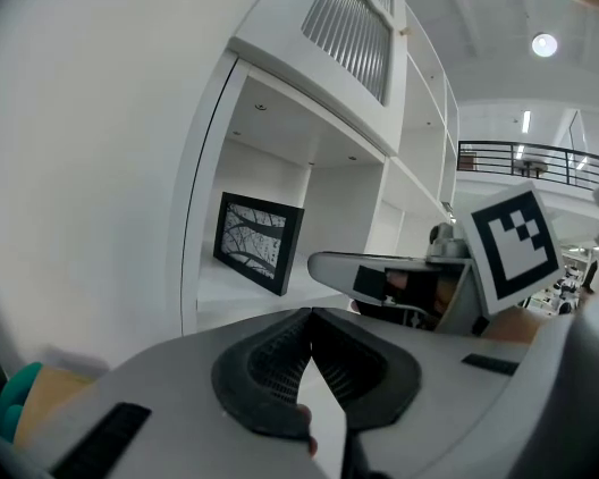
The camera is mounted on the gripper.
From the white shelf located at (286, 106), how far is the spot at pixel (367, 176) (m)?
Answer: ~0.199 m
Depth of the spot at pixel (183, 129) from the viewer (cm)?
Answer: I'd say 11.3 cm.
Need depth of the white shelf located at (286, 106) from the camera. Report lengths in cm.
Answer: 16.9 cm, roughly.
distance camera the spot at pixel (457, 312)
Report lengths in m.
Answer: Roughly 0.069 m.
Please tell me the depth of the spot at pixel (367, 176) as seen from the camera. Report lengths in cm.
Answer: Estimated at 29.8 cm.
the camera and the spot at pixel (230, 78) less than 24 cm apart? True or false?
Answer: true
